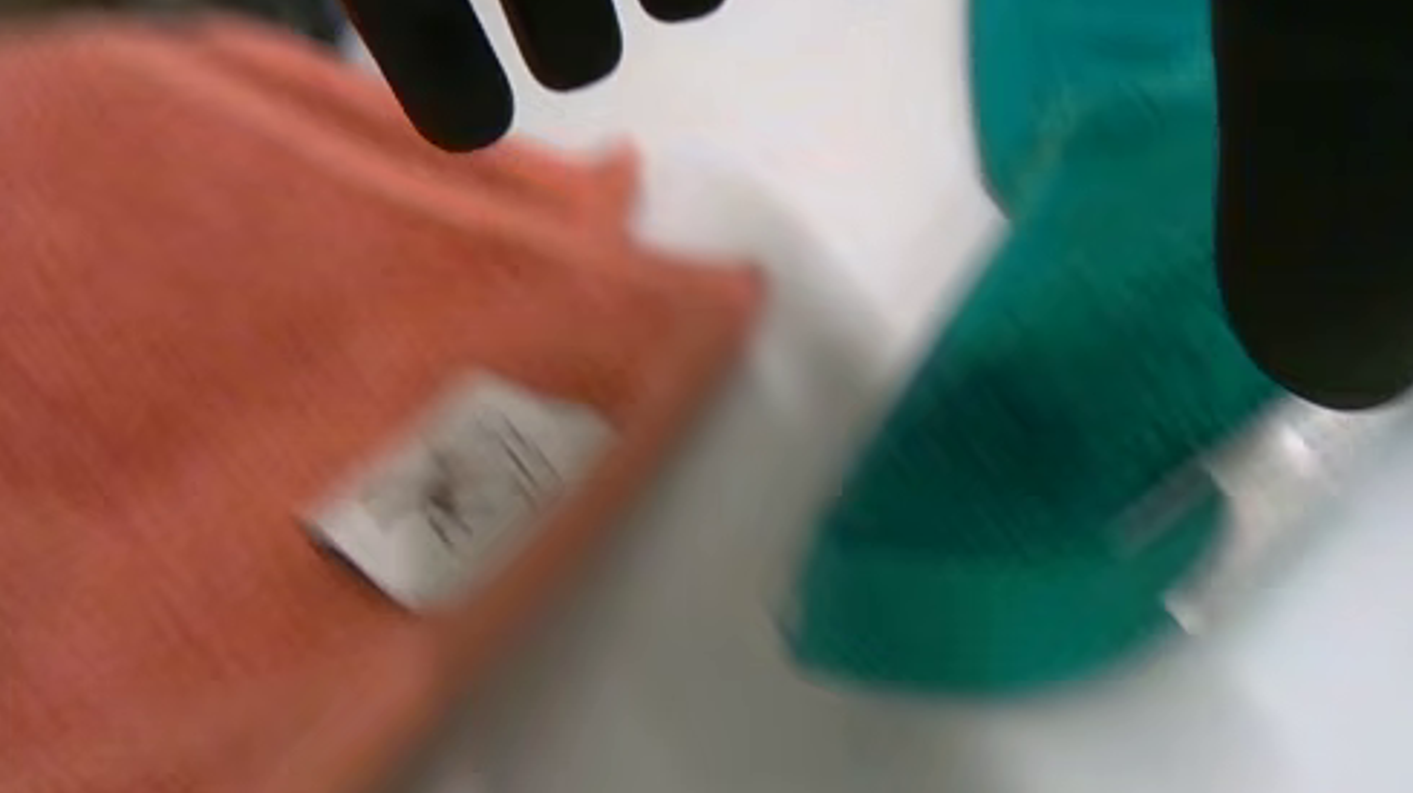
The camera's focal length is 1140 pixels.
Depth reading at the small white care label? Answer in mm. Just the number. 201
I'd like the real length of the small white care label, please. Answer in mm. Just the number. 50
